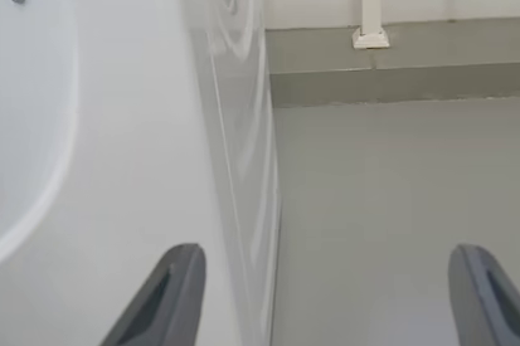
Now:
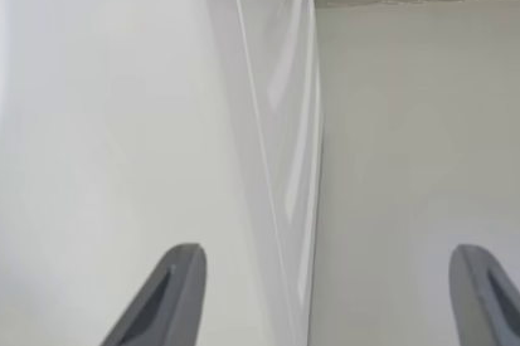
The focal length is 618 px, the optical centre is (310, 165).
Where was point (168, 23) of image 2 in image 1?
[176, 120]
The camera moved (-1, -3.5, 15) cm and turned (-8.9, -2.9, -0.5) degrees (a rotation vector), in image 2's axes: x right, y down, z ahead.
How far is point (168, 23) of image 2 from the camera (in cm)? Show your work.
Same point in image 1: (176, 120)
Lens distortion: small
Without the rotation = (176, 120) rotated by (8.9, 2.9, 0.5) degrees = (207, 21)
Parallax in x = 207 - 168 = 39 px
Pixels from centre = 207 - 310 = -103 px
Depth = (focal length * move right - pixels from centre * move ahead) / parallax = (618 * (-1) - (-103) * 15) / 39 = (-618 - (-1545)) / 39 = 927 / 39 = 23.8 cm
